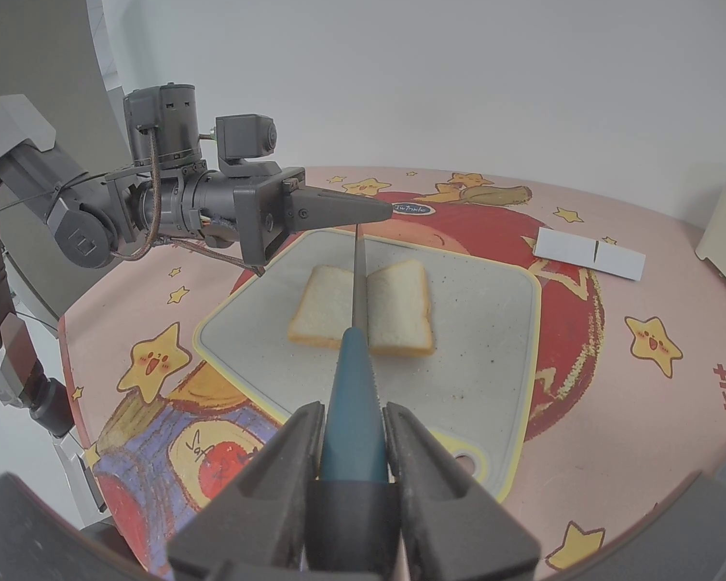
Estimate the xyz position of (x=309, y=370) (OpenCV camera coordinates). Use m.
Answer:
(-0.037, 0.055, 0.166)

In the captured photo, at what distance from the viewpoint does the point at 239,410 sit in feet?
0.49

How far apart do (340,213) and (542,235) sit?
194mm

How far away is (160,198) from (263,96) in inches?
20.26

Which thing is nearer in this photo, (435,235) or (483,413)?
(483,413)

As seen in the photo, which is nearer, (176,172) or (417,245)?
(176,172)

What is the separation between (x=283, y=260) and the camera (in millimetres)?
266

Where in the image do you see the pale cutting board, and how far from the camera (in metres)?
(482, 334), 0.168 metres

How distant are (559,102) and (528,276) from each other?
1.014 feet

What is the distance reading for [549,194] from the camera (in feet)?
1.05

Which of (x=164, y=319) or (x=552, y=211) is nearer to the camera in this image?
(x=164, y=319)

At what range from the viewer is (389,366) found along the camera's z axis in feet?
0.53

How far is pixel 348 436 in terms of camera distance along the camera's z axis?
0.07 meters

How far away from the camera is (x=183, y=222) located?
156 millimetres

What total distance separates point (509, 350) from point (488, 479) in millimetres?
84

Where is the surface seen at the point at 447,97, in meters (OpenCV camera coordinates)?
(0.142, -0.313, 0.333)

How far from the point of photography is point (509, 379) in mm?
141

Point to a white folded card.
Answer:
(590, 253)

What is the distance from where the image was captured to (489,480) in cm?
10.2
